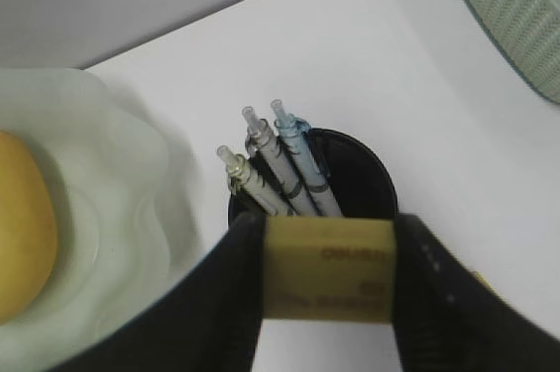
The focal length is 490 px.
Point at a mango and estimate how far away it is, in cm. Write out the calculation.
Location: (27, 218)
Edges: (28, 148), (28, 305)
Size in pixels = 305 - 148 = 157 px
True size ≈ 9.7 cm
Depth = focal length × true size / size in pixels = 490 × 9.7 / 157 = 30.3 cm
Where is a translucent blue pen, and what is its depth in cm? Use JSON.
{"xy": [291, 129], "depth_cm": 23.3}
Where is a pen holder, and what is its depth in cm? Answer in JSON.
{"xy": [358, 176], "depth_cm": 26.0}
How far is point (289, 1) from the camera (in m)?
0.391
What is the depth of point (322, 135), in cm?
25.1
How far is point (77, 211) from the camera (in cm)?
32.8
